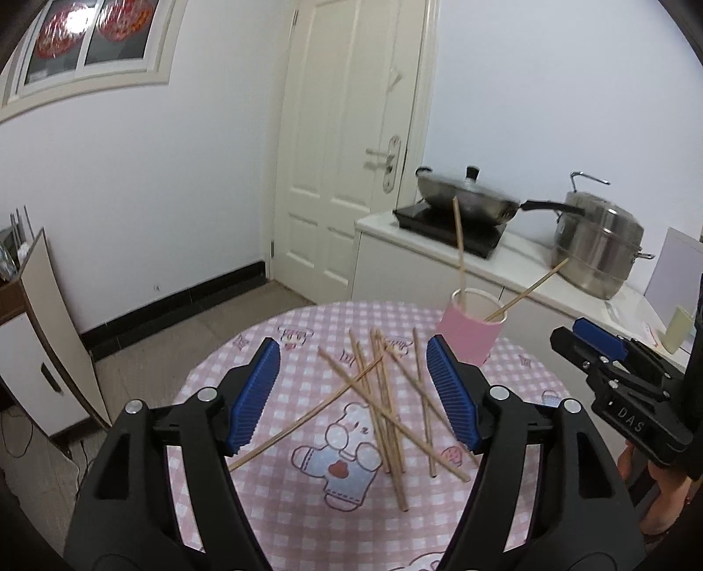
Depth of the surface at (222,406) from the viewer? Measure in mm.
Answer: About 69 millimetres.
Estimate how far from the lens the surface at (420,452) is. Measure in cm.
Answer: Somewhere near 23.9 centimetres.
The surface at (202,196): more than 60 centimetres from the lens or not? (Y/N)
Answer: Y
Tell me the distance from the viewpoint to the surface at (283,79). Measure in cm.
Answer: The depth is 126.7 centimetres.
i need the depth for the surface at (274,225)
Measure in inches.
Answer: Roughly 66.5 inches.
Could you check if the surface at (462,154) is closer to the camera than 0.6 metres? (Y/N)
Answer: N
